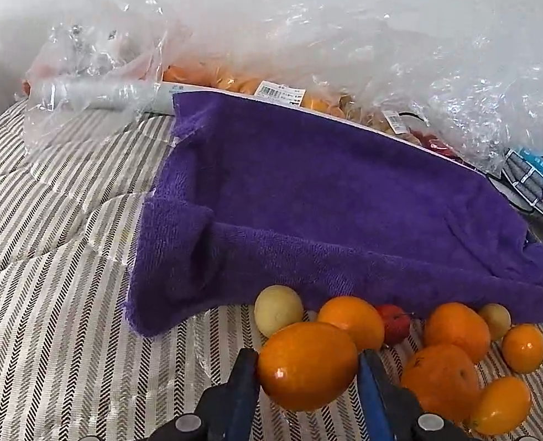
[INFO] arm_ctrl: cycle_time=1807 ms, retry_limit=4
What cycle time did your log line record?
The log line recorded a cycle time of 1807 ms.
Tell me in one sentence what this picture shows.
It shows a gripper at an orange fruit, with more fruit, a purple towel and clear plastic bags on a striped fabric surface.
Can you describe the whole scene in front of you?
A purple towel lies on a striped, quilted surface, with several orange fruits and a few pale or red round items along its near edge. My gripper is at the bottom with an orange fruit between its fingers. Behind the towel there are clear plastic bags, some with orange and red items inside.
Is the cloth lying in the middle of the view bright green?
No, the cloth in the middle is purple.
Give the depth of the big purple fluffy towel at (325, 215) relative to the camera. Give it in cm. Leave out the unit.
24.5
